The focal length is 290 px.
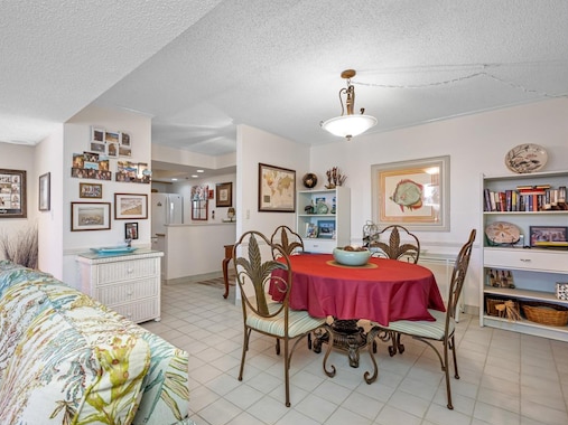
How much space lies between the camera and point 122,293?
267 centimetres

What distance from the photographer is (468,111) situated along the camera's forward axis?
3.51 meters

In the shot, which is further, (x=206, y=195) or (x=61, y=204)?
(x=206, y=195)

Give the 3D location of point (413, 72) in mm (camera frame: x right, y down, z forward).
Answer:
(1056, -1160, 2508)

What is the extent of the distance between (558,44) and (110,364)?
3.12 m

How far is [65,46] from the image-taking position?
1455 millimetres

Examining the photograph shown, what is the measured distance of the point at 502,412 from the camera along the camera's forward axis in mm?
1759

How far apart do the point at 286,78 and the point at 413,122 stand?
6.85 feet

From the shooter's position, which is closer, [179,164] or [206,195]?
[179,164]

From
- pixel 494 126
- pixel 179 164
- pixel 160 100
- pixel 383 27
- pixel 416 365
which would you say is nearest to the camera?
pixel 383 27

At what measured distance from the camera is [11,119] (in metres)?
2.47

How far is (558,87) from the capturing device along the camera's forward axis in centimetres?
292

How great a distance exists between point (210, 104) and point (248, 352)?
2.48 m

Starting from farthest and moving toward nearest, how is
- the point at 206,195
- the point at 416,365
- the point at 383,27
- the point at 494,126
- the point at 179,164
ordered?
the point at 206,195 → the point at 179,164 → the point at 494,126 → the point at 416,365 → the point at 383,27

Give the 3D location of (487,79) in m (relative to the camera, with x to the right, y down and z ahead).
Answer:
(1.78, -1.17, 2.74)

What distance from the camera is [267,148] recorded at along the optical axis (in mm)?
4048

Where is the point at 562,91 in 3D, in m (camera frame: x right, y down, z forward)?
(2.62, -1.15, 3.00)

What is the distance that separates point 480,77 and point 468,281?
2224mm

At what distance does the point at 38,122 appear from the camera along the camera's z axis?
258cm

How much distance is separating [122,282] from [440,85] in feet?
11.7

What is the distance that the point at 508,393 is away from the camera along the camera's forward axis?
1.96m

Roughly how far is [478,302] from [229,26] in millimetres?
3763
